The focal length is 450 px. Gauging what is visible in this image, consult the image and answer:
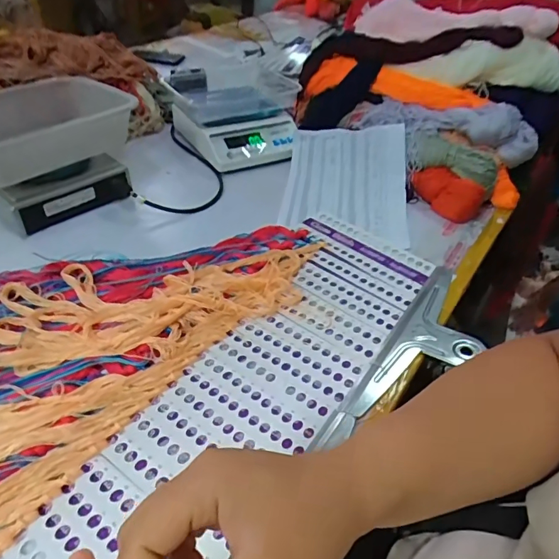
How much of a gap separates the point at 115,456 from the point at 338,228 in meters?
0.451

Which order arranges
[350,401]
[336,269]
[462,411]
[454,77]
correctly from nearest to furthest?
[462,411]
[350,401]
[336,269]
[454,77]

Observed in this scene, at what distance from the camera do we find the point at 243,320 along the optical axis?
54.2 centimetres

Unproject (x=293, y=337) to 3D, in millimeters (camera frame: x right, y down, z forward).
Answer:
(17, 69, 530)

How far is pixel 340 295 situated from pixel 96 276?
31.8cm

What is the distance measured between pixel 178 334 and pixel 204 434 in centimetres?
12.1

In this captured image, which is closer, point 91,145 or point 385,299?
point 385,299

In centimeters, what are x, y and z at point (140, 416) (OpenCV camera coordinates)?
(-13.7, 13.5, 44.1)

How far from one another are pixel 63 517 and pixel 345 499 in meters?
0.277

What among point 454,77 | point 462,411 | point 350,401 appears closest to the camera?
point 462,411

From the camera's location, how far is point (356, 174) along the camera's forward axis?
0.835 meters

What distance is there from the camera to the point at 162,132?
0.945m

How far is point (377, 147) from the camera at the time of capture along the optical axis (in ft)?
2.659

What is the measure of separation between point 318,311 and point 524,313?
3.516 ft

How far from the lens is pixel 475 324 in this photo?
1.270m

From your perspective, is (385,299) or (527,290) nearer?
(385,299)

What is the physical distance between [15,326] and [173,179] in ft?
1.342

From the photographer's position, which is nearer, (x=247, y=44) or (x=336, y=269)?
(x=336, y=269)

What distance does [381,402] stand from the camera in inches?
18.21

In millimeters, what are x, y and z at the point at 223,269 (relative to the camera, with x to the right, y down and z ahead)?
(-74, -13, 599)

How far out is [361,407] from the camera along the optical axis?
1.503 feet

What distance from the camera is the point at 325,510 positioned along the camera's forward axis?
0.203 meters

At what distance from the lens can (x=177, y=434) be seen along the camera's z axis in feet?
1.415
